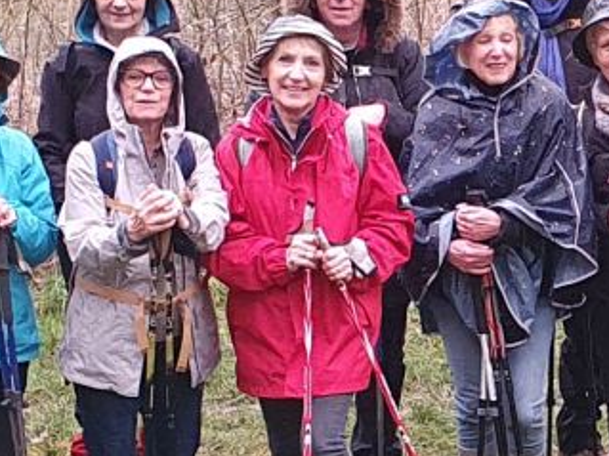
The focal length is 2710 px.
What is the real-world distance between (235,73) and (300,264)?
5.39m

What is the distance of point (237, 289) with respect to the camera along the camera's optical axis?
5.85 meters

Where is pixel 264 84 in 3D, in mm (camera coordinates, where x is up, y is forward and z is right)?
(303, 5867, -80)

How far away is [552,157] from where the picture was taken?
19.5 feet

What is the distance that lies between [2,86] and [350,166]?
2.40 feet

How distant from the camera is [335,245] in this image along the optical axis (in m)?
5.79

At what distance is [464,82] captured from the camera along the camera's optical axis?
6022 mm

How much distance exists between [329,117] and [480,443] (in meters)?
0.97

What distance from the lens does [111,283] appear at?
5783mm

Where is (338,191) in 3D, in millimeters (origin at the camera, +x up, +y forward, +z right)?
(76, 5806, 74)

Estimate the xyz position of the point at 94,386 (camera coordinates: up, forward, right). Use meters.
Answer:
(-0.33, 5.86, -0.42)

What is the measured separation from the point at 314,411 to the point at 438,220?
0.50 meters

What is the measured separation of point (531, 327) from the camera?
20.0 ft

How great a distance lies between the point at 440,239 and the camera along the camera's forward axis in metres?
5.95

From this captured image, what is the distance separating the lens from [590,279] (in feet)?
20.6

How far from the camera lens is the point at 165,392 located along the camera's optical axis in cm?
602
